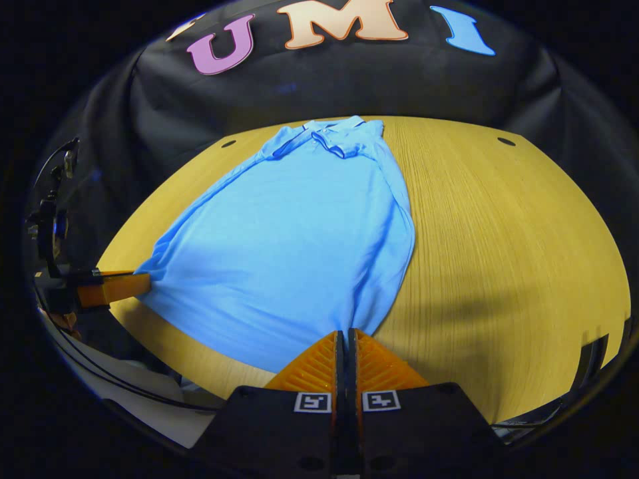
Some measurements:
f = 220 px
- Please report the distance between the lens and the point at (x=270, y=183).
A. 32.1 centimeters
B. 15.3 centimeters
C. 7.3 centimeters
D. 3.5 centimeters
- A.
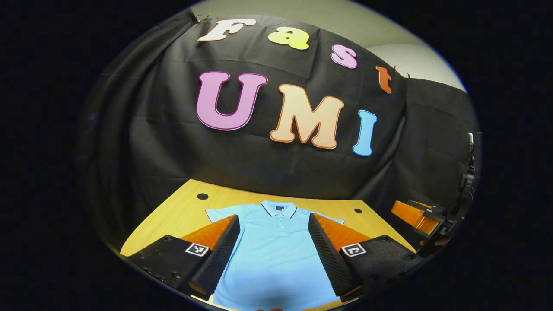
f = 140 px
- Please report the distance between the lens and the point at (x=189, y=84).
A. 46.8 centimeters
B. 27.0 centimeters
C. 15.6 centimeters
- A.
